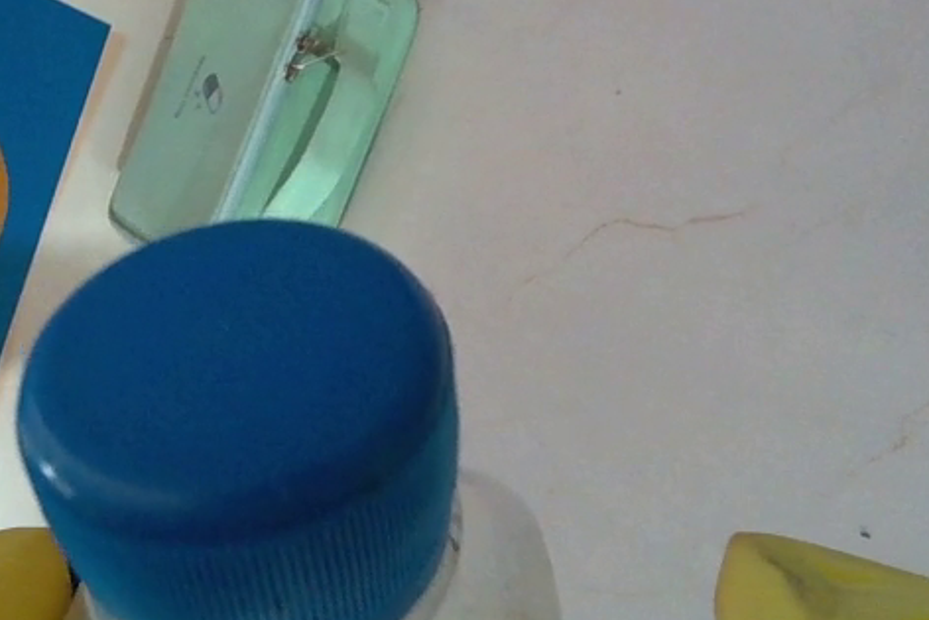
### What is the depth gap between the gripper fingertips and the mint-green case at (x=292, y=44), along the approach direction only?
approx. 43.4 centimeters

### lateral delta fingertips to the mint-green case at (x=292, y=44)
6.2 centimeters to the left

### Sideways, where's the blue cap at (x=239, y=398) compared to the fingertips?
1.3 centimeters to the left

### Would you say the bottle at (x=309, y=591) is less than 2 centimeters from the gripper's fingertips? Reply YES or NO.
NO

